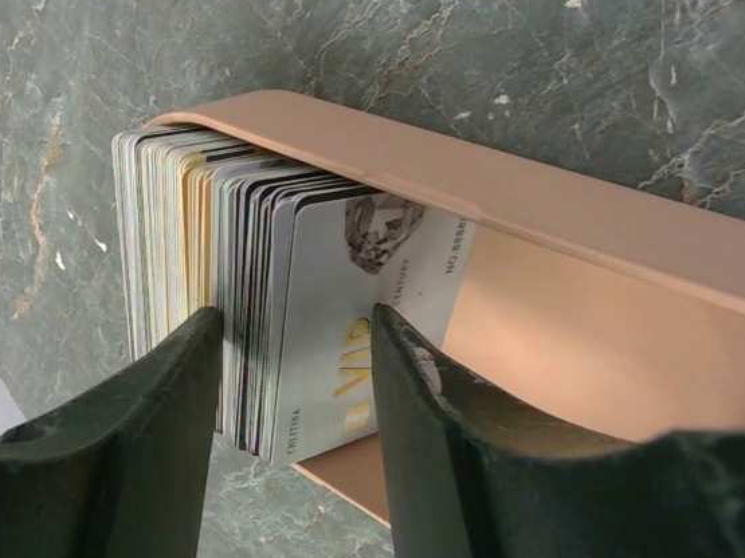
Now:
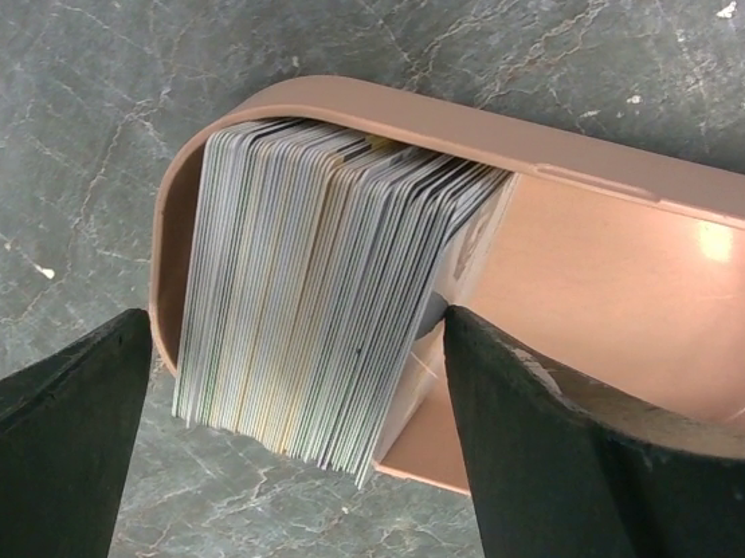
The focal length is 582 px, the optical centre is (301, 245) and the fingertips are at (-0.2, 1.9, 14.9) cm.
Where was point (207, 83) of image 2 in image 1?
[175, 92]
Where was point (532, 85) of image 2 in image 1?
[405, 87]
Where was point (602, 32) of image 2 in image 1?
[457, 31]
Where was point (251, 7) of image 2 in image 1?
[194, 27]
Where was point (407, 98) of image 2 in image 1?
[292, 102]
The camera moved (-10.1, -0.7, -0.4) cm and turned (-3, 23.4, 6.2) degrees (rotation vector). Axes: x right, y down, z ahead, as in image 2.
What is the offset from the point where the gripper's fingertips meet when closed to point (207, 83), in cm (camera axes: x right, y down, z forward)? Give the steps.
In image 1: (175, 92)
Lens distortion: small
Without the rotation = (175, 92) rotated by (3, -23.4, -6.2) degrees = (-144, 55)
Parallax in x = -144 − 207 = -351 px
Pixels from centre = -144 − 301 = -445 px
Depth = (focal length × move right − pixels from centre × move ahead) ÷ parallax = (582 × (-10.1) − (-445) × (-0.4)) ÷ (-351) = (-5878.2 − 178) ÷ (-351) = -6056.2 ÷ (-351) = 17.3 cm
Right of the camera = (x − centre x) × depth ÷ focal length = (207 − 301) × 17.3 ÷ 582 = -2.8 cm
Down from the camera = (y − centre y) × depth ÷ focal length = (83 − 245) × 17.3 ÷ 582 = -4.8 cm
From the fingertips = (right, down, depth) − fingertips = (-2.8, -4.8, 17.3) − (-0.2, 1.9, 14.9) = (-2.6, -6.7, 2.4) cm
Would closing now pinch that exact spot? no
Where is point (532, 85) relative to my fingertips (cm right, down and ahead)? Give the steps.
In image 1: (405, 87)
Lens distortion: small
Without the rotation = (405, 87) rotated by (3, -23.4, -6.2) degrees = (144, 53)
Parallax in x = 144 − 532 = -388 px
Pixels from centre = 144 − 301 = -157 px
Depth = (focal length × move right − pixels from centre × move ahead) ÷ parallax = (582 × (-10.1) − (-157) × (-0.4)) ÷ (-388) = (-5878.2 − 62.8) ÷ (-388) = -5941 ÷ (-388) = 15.3 cm
Right of the camera = (x − centre x) × depth ÷ focal length = (532 − 301) × 15.3 ÷ 582 = 6.1 cm
Down from the camera = (y − centre y) × depth ÷ focal length = (85 − 245) × 15.3 ÷ 582 = -4.2 cm
From the fingertips = (right, down, depth) − fingertips = (6.1, -4.2, 15.3) − (-0.2, 1.9, 14.9) = (6.3, -6.1, 0.4) cm
Would closing now pinch that exact spot? no
